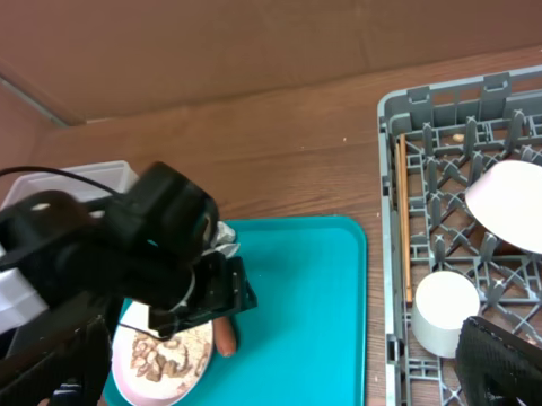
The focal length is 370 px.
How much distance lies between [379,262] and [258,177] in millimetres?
271

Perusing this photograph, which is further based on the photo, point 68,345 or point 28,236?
point 28,236

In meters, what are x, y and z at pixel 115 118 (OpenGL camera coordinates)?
(-0.396, 0.215, -0.942)

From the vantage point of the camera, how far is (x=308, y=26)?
609 millimetres

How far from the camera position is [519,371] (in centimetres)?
6.9

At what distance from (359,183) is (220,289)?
303mm

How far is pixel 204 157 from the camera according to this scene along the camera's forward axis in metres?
0.748

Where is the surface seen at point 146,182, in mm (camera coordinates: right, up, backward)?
(-108, 18, -322)

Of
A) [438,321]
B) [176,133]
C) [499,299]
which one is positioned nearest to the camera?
[438,321]

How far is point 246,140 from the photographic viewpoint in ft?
2.378

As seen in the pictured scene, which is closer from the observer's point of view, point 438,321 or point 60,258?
point 60,258

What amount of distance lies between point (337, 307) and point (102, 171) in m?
0.503

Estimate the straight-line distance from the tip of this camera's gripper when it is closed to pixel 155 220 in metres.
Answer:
0.239

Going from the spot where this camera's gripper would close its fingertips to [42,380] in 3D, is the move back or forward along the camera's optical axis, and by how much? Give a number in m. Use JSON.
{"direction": "back", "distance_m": 0.024}

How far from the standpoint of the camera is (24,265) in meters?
0.260

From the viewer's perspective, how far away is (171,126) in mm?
837

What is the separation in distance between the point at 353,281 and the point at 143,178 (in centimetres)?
32.4

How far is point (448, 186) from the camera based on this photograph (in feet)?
1.680

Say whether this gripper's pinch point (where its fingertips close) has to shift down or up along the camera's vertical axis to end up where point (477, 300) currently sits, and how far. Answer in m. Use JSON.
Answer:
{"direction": "down", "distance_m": 0.057}

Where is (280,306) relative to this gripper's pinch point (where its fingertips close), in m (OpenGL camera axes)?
(0.012, -0.118, -0.445)

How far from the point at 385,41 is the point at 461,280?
17.14 inches

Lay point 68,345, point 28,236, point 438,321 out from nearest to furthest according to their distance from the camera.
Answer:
1. point 68,345
2. point 28,236
3. point 438,321

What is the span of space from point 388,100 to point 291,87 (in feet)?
0.917

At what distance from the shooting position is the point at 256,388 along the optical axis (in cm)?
50.1

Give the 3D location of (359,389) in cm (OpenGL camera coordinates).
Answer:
(10.8, -22.8, -44.2)

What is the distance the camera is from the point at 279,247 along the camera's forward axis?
584 mm

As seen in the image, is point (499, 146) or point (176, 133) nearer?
point (499, 146)
